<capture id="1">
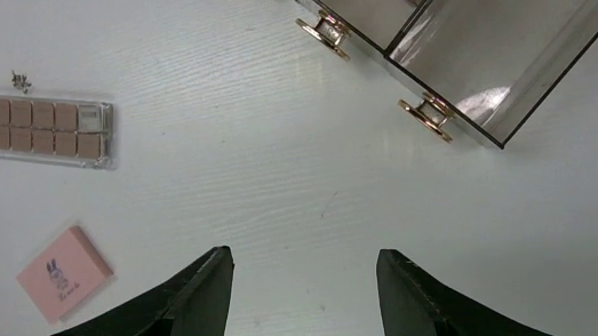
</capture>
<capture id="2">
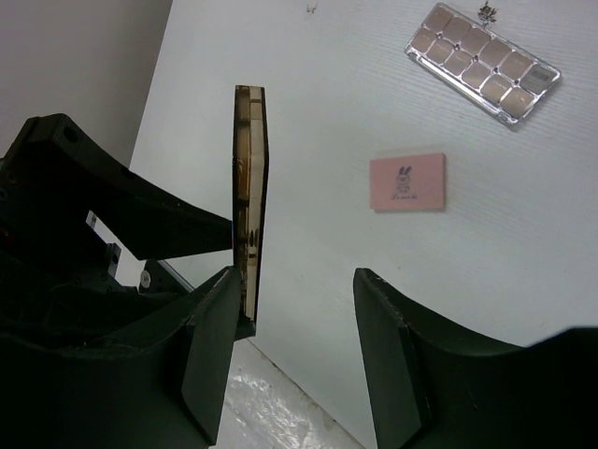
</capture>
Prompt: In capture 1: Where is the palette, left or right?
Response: Left

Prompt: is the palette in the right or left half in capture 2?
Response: Right

